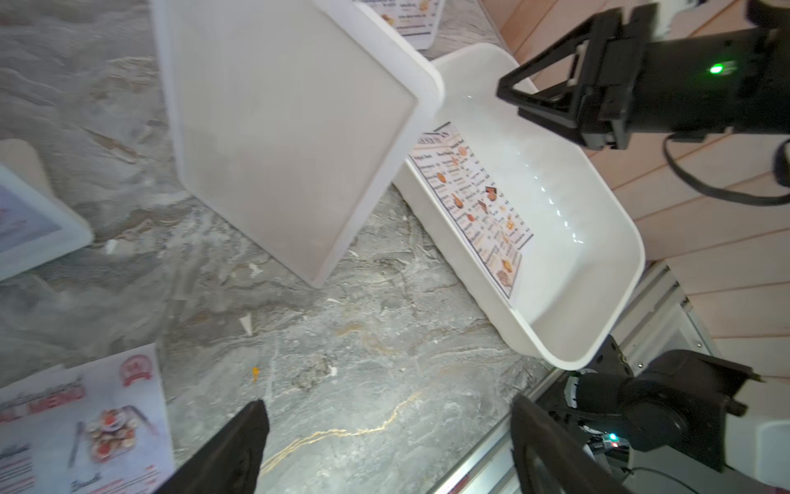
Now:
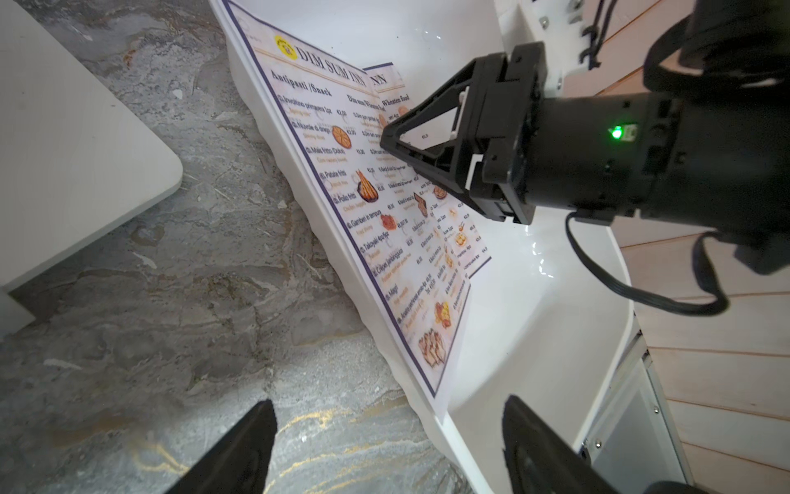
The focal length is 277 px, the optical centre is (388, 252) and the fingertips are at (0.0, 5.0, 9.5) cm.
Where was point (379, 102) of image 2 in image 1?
[449, 148]
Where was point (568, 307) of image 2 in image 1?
[599, 262]
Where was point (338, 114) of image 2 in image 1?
[436, 165]
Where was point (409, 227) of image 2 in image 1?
[480, 220]
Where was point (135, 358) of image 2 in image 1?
[357, 298]
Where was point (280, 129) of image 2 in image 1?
[422, 182]
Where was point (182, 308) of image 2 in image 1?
[371, 275]
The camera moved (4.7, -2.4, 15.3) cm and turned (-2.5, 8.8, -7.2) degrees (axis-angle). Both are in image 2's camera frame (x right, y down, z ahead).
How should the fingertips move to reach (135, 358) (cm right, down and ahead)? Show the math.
Same point in image 1: (357, 298)
Lens distortion: small
With the camera's turn undone = (357, 298) rotated by (2.5, -8.8, 7.2) degrees = (308, 280)
Disparity in x = 308 - 135 = 173 px
Pixels from centre = 308 - 388 = -80 px
Depth = (focal length * move right - pixels from centre * move ahead) / disparity = (277 * 4.7 - (-80) * 15.3) / 173 = (1301.9 - (-1224)) / 173 = 2525.9 / 173 = 14.6 cm
Right of the camera ≈ -13.3 cm
Down from the camera ≈ 5.2 cm
Offset = (right, down, depth) - fingertips = (-13.3, 5.2, 14.6) - (0.0, 5.0, 9.5) = (-13.3, 0.2, 5.1) cm
If I closed now, would that point be between the fingertips? no
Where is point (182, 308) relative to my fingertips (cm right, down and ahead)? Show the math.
Same point in image 1: (371, 275)
Lens distortion: small
With the camera's turn undone = (371, 275) rotated by (2.5, -8.8, 7.2) degrees = (326, 258)
Disparity in x = 326 - 182 = 144 px
Pixels from centre = 326 - 388 = -62 px
Depth = (focal length * move right - pixels from centre * move ahead) / disparity = (277 * 4.7 - (-62) * 15.3) / 144 = (1301.9 - (-948.6)) / 144 = 2250.5 / 144 = 15.6 cm
Right of the camera ≈ -11.6 cm
Down from the camera ≈ 2.9 cm
Offset = (right, down, depth) - fingertips = (-11.6, 2.9, 15.6) - (0.0, 5.0, 9.5) = (-11.6, -2.1, 6.1) cm
If I closed now, would that point be between the fingertips? no
